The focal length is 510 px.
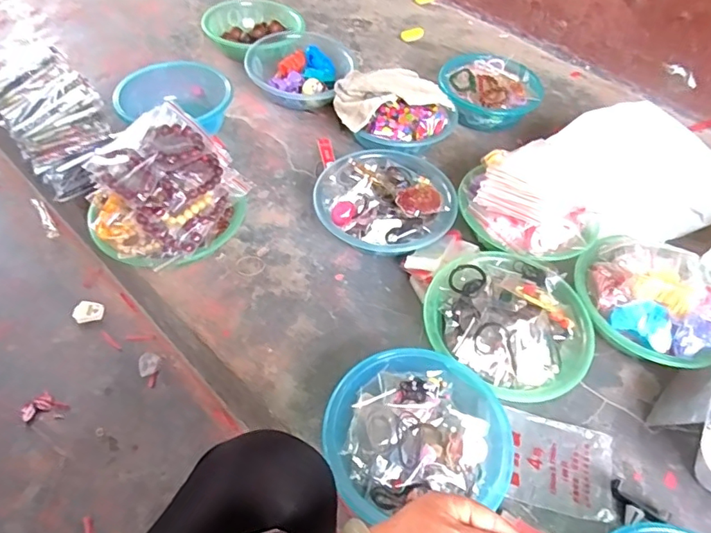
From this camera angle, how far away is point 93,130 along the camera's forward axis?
959mm

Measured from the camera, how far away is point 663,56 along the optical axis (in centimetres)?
119.2

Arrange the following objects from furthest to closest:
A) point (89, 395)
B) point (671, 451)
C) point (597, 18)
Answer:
1. point (597, 18)
2. point (89, 395)
3. point (671, 451)

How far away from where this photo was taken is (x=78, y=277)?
100.5cm

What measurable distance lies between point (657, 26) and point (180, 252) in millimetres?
1182

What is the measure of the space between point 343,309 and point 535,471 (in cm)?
35.1

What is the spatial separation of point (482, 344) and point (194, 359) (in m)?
0.475

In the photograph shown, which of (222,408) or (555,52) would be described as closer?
(222,408)

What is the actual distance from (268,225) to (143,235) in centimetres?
21.0

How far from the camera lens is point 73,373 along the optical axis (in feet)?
2.906

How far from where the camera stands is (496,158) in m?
0.875

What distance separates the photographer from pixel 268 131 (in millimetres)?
1054

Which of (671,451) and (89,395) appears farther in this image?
(89,395)

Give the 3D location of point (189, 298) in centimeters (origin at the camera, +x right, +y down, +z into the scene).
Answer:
(-25.5, 4.9, 78.1)

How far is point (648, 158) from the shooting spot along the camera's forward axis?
1.009m

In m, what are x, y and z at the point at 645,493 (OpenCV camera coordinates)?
(0.377, 0.295, 0.656)

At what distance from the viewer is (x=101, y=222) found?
0.756 m

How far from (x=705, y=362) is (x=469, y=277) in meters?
0.344

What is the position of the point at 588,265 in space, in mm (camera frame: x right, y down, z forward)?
(371, -2, 806)

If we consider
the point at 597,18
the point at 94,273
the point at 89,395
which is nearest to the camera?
the point at 89,395

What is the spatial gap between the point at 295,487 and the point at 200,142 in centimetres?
54.1

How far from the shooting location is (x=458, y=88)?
1089mm

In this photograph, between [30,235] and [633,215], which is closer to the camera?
[633,215]
